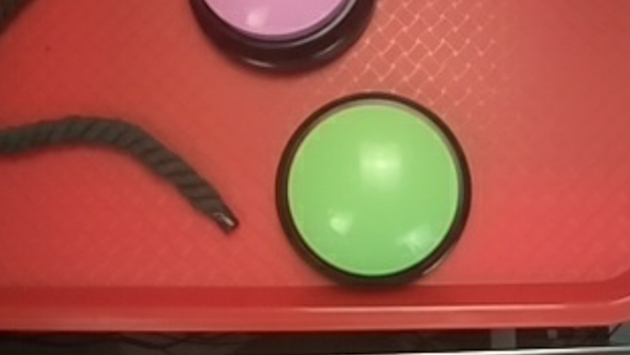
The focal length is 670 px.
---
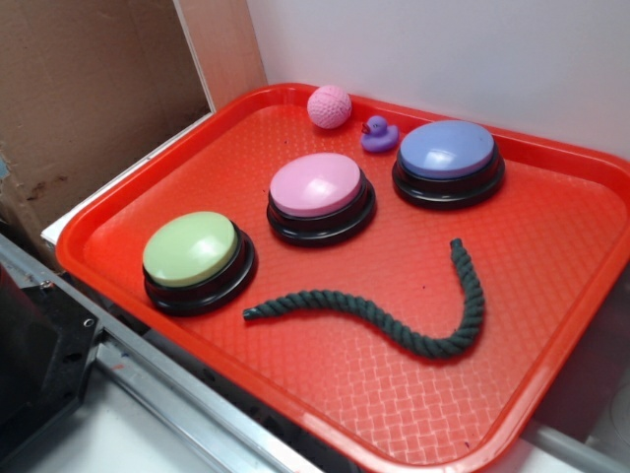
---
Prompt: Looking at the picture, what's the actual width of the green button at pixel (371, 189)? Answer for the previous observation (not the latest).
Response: Approx. 78mm

